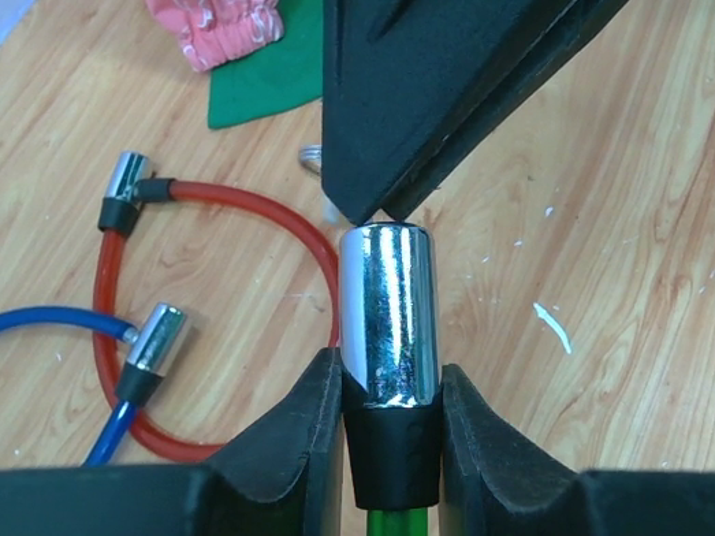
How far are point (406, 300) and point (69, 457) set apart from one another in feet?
1.11

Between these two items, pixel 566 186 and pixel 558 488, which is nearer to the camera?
pixel 558 488

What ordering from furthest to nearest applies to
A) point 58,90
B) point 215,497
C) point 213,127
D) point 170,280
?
point 58,90, point 213,127, point 170,280, point 215,497

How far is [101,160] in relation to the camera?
1.601 feet

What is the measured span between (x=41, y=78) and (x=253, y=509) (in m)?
0.62

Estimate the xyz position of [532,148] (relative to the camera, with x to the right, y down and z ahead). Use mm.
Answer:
(109, -74, 362)

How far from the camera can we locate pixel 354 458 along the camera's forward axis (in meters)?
0.12

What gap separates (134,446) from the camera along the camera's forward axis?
0.36m

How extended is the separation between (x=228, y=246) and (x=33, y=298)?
0.16 metres

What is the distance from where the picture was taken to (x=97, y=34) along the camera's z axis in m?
0.57

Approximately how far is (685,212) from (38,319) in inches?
16.20

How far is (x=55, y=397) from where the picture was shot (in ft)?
1.31

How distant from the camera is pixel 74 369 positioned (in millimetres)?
403

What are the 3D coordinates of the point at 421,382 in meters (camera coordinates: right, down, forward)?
(0.013, 0.023, 0.115)

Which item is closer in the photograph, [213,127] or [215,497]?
[215,497]

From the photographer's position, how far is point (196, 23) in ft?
1.50

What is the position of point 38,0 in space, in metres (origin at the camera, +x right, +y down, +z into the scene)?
(-0.317, -0.266, 0.627)

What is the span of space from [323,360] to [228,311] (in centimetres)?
25.3

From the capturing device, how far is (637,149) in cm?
33.8

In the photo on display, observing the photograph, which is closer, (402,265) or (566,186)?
(402,265)

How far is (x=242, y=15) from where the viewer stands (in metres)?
0.46

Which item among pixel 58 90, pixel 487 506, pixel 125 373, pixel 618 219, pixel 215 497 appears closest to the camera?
pixel 215 497

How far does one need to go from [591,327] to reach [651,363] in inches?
1.36
